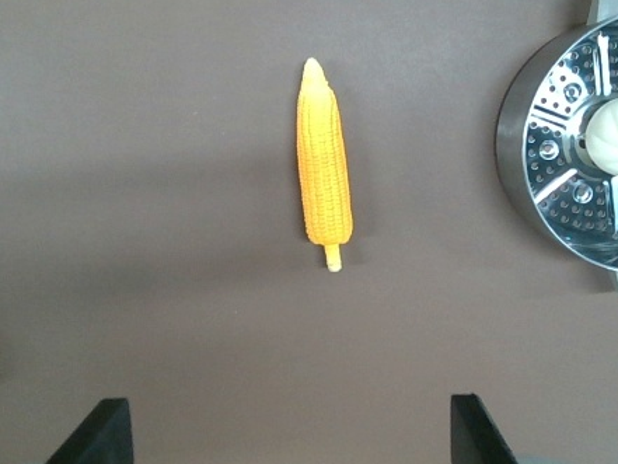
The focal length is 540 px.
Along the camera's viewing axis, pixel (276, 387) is 61.6 centimeters out.
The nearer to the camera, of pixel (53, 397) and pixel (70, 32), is pixel (70, 32).
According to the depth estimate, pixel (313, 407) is 62.1 centimeters from the camera.
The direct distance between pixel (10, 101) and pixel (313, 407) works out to 45.6 centimeters.
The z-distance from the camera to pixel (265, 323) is 59.9 centimeters.
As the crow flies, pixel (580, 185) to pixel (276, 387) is 39.1 centimeters.
